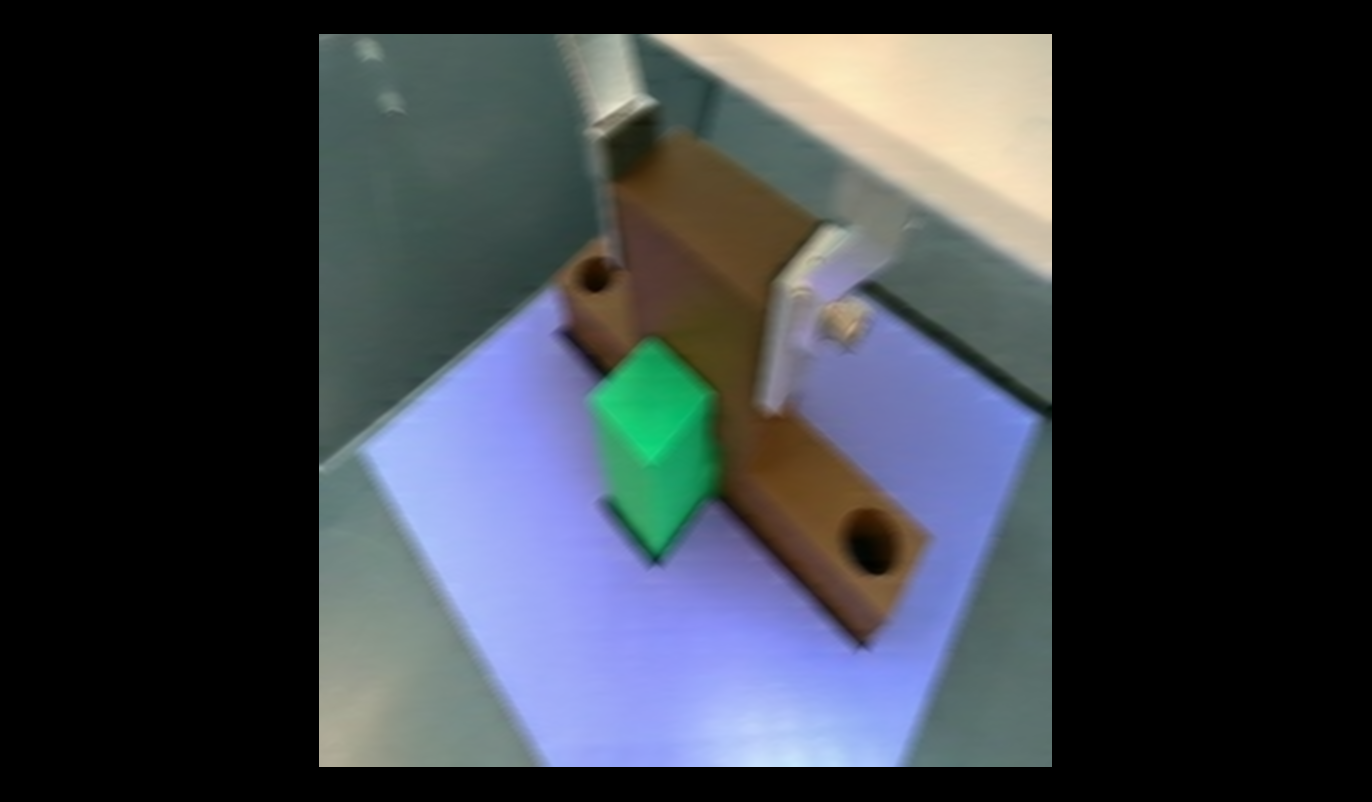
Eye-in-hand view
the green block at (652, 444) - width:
4.2 centimetres.
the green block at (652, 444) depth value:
14.5 centimetres.
